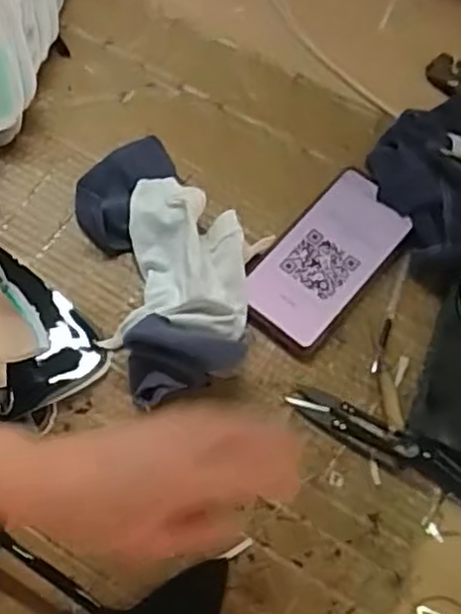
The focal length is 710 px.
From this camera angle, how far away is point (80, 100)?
2.082ft

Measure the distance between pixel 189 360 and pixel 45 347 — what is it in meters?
0.106

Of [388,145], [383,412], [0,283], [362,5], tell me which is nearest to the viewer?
[0,283]

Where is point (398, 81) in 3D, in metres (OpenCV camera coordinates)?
(0.165, -0.229, 0.771)

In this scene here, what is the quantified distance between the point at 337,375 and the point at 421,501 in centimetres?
10.4

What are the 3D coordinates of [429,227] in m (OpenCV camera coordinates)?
(0.152, -0.062, 0.599)

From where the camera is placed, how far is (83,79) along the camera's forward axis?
0.642 meters

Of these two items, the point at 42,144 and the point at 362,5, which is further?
the point at 362,5

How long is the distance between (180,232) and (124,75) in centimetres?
18.3

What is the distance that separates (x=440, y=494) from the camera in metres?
0.539

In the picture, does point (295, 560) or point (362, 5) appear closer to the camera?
point (295, 560)

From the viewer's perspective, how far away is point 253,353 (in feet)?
1.808

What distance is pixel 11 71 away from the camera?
569 millimetres

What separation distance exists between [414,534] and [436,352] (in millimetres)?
138

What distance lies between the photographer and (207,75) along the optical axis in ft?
2.161

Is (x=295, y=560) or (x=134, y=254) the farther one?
(x=134, y=254)

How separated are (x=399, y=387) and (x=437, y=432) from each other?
0.043m

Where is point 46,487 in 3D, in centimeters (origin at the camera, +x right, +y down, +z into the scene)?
(-9.5, 9.3, 35.6)

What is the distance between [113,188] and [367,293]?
219mm

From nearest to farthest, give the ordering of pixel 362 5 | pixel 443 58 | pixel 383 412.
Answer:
pixel 383 412, pixel 443 58, pixel 362 5

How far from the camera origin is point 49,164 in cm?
59.5

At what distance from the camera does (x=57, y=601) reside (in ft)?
1.505

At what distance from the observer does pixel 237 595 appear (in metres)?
0.481
